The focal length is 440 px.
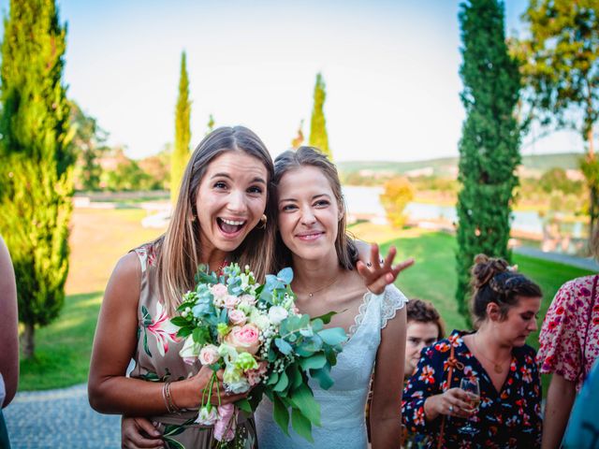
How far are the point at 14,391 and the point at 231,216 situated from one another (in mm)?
1272

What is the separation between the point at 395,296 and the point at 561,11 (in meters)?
15.7

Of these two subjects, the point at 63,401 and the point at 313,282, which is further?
the point at 63,401

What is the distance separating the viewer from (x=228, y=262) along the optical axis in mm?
2453

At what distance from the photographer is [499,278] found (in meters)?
3.20

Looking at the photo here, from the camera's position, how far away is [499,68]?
8.10 m

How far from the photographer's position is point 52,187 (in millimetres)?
7699

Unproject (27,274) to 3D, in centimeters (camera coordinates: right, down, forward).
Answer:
(-472, 87, 762)

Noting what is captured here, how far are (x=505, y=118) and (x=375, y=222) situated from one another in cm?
1534

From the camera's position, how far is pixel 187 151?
56.6 feet

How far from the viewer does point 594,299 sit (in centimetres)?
247

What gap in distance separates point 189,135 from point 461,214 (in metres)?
11.8

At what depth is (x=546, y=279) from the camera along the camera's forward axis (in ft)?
43.6

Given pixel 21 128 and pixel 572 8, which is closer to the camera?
pixel 21 128

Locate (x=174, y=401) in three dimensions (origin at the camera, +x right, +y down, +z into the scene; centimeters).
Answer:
(-55, 79, 194)

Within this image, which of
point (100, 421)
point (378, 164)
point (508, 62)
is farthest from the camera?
point (378, 164)

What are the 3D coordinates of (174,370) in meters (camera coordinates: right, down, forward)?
(-0.60, 0.70, 2.10)

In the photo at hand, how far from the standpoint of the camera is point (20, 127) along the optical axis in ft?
24.6

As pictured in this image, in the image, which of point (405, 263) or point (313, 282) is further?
point (313, 282)

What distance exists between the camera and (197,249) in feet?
7.82

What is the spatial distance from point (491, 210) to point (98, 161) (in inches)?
1283

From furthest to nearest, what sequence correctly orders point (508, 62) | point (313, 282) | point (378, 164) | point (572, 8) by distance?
point (378, 164) → point (572, 8) → point (508, 62) → point (313, 282)

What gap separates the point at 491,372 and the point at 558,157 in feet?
56.1
